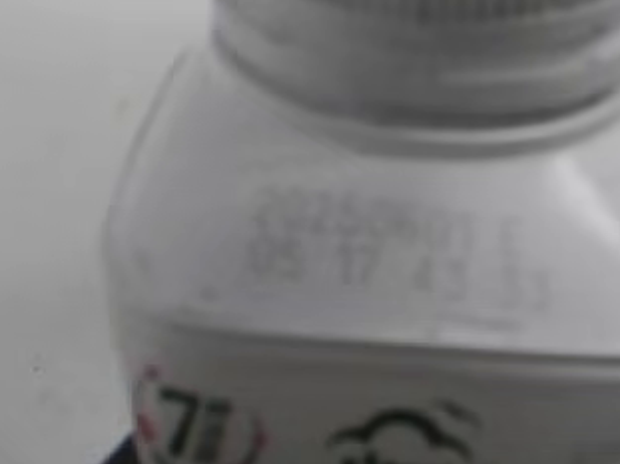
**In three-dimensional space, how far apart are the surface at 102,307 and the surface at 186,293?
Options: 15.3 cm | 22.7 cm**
15.3 cm

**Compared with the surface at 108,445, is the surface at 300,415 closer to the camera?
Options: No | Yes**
Yes

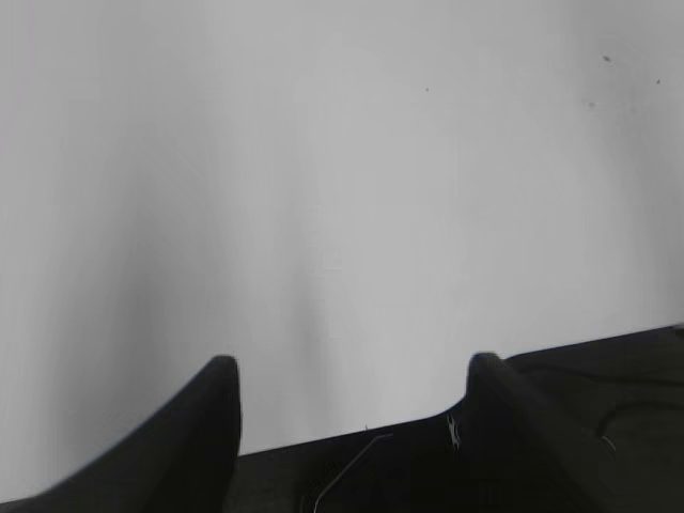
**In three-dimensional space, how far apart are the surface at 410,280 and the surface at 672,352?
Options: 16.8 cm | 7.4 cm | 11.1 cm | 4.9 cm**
16.8 cm

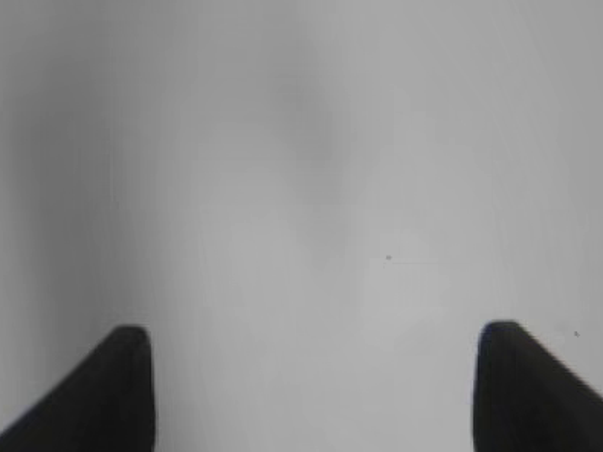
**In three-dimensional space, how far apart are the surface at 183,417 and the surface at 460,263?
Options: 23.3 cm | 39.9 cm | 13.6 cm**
13.6 cm

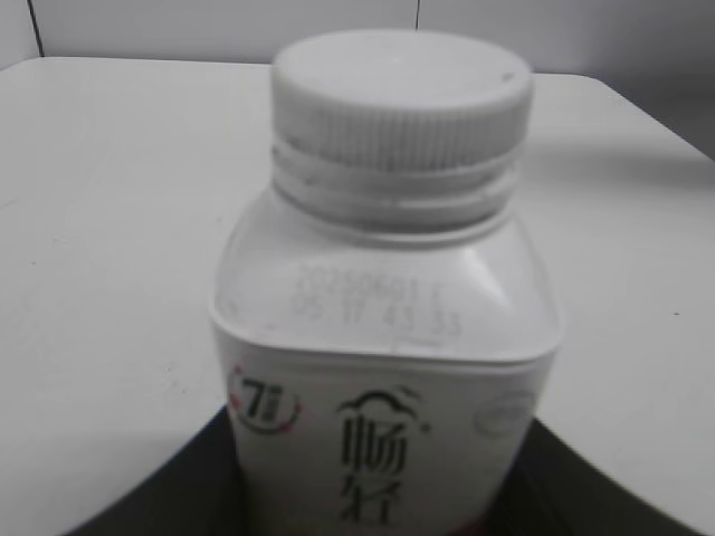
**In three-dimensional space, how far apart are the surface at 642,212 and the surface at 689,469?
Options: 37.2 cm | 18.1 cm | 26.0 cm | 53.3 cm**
18.1 cm

